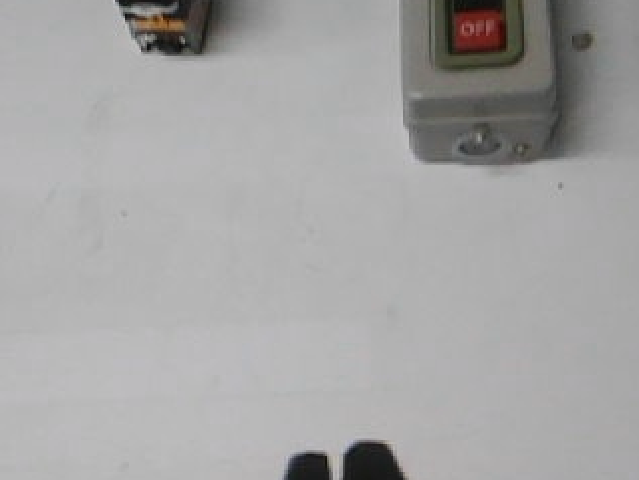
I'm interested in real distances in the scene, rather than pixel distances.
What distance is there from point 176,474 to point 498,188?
0.17 meters

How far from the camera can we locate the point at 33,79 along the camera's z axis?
0.46 metres

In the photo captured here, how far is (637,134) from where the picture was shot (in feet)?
1.33

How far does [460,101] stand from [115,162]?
0.15 metres

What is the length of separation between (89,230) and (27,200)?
0.03 metres

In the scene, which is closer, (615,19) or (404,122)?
(404,122)

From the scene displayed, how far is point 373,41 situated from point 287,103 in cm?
4.9

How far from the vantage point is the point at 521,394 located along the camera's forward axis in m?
0.36

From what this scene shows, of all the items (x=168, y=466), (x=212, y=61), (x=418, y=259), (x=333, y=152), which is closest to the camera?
(x=168, y=466)

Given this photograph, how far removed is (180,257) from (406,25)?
0.13 metres

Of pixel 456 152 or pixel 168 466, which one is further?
pixel 456 152

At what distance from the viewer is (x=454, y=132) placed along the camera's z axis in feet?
1.26

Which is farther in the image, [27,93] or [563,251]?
[27,93]

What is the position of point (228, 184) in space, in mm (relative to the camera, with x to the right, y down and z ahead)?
(-38, -23, 419)

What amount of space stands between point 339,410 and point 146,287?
0.312 feet

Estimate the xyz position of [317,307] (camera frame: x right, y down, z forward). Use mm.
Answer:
(-1, 27, 389)

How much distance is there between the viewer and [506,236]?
0.39m

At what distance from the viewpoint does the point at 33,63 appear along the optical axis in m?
0.46

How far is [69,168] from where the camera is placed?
0.43m

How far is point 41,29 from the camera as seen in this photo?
470 mm

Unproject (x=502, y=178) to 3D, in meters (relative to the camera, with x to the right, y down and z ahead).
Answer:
(0.075, -0.025, 0.404)

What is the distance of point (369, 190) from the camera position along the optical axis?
41.0 cm

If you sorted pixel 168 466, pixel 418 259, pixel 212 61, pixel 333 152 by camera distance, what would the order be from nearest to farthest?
pixel 168 466
pixel 418 259
pixel 333 152
pixel 212 61
